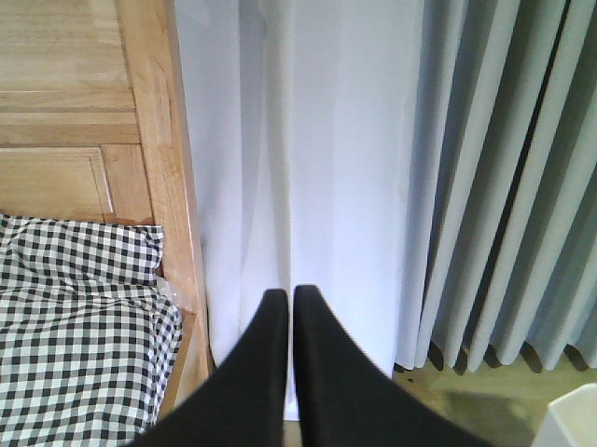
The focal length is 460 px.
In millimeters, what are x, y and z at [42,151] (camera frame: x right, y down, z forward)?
(-392, -85, 743)

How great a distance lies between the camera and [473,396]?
4.033 feet

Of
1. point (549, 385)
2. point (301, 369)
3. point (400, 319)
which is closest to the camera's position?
point (301, 369)

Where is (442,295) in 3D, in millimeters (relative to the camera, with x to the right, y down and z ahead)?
(396, 236, 1197)

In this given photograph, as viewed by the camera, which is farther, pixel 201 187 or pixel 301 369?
pixel 201 187

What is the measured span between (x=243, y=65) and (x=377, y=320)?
58.6cm

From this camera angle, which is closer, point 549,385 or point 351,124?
point 351,124

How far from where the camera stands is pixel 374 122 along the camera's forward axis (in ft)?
2.721

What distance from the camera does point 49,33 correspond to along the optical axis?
66.0 cm

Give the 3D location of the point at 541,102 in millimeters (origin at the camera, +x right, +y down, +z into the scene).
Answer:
(495, -199, 914)

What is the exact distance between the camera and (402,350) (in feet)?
4.012

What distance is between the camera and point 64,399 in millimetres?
581

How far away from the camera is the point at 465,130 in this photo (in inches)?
36.38

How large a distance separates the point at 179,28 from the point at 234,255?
0.437 m

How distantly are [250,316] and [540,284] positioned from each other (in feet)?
2.355

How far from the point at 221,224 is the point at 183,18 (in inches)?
14.99

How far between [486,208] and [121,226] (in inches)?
30.04

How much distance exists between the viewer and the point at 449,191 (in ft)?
3.286

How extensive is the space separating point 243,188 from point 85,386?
1.450 feet

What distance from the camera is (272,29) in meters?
0.748

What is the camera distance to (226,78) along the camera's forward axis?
827 millimetres

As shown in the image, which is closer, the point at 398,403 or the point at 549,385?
the point at 398,403

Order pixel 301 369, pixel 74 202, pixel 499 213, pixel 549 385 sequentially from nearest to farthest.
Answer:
pixel 301 369, pixel 74 202, pixel 499 213, pixel 549 385
